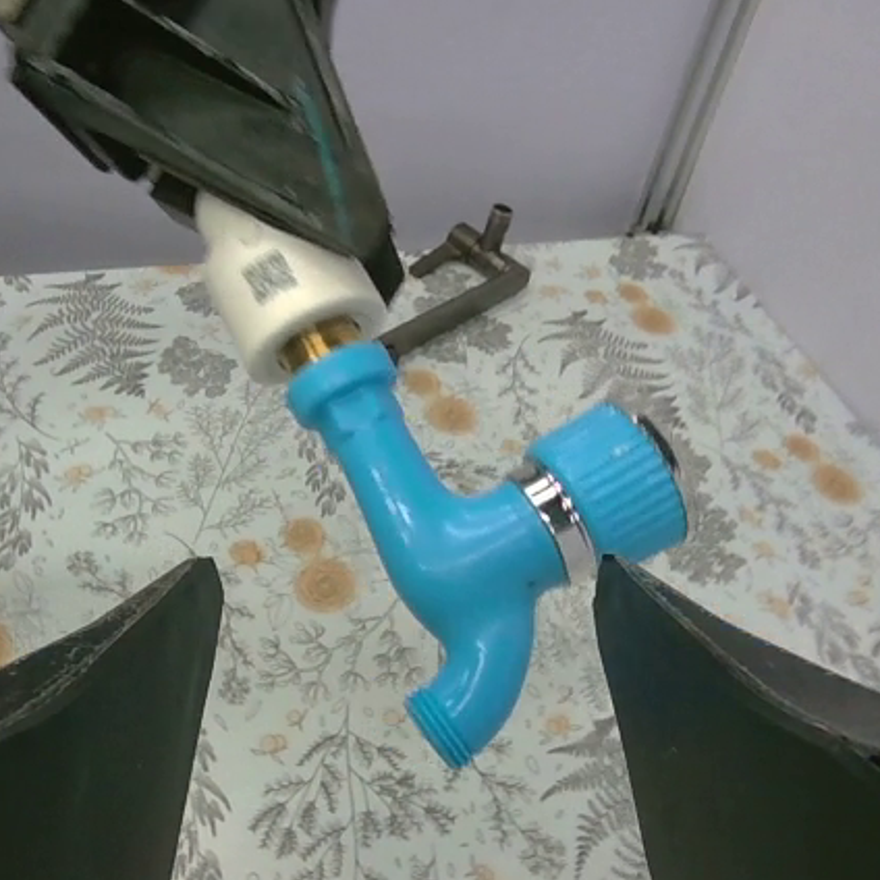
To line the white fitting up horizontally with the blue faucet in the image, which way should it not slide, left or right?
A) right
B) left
B
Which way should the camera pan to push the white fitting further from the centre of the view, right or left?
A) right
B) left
A
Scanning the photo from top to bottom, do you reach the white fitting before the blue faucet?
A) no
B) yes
B
